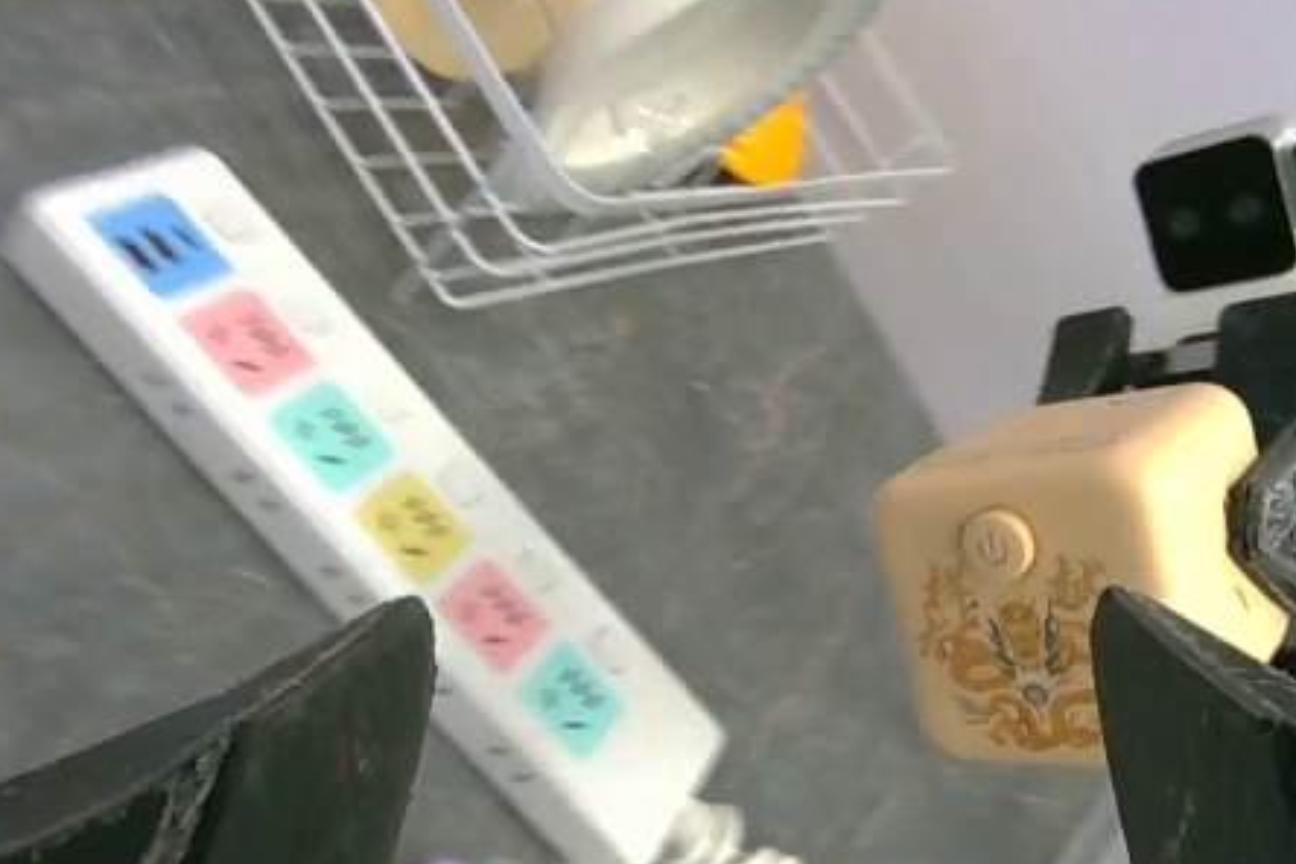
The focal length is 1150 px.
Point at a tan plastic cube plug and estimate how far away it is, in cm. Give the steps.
Location: (1069, 500)
Edges: (897, 615), (1230, 556)
Size in pixels = sqrt((1230 - 897)^2 + (615 - 556)^2) = 338 px
Physical size: about 5.9 cm
Depth = focal length * physical size / size in pixels = 1150 * 5.9 / 338 = 20.1 cm
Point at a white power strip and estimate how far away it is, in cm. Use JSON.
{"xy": [156, 258], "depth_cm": 37.7}
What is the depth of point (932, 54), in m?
0.817
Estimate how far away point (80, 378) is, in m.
0.370
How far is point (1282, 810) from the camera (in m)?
0.094
